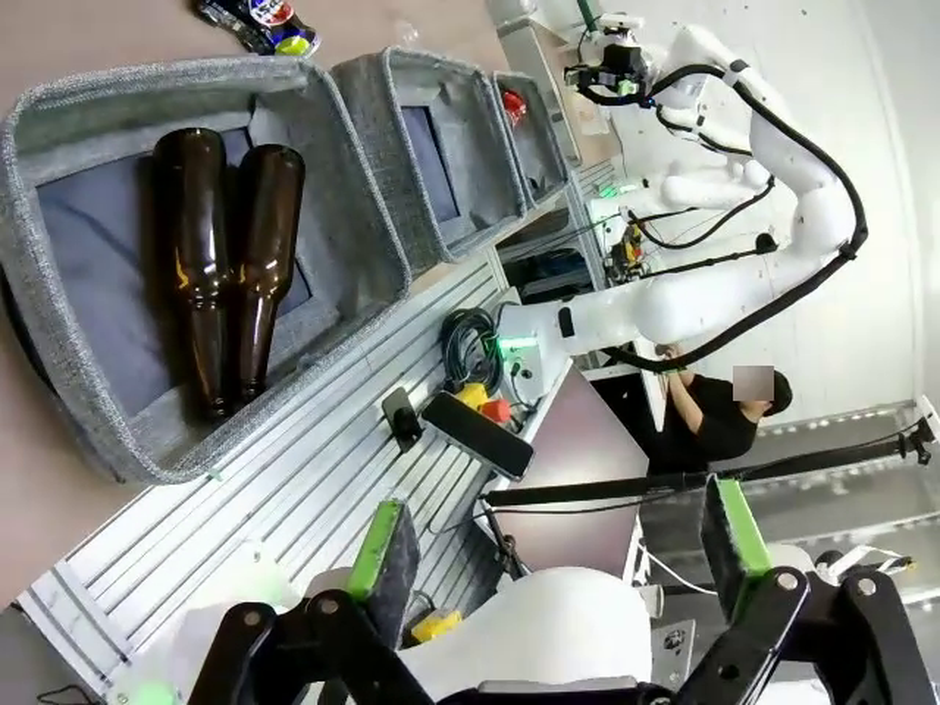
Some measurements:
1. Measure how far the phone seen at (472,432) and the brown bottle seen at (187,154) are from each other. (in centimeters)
The distance is about 52.0cm.
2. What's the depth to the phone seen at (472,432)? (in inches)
Roughly 28.5in from the viewpoint.
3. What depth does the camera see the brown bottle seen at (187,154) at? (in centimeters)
That's 29.8cm.
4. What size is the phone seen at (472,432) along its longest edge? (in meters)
Estimated 0.160m.
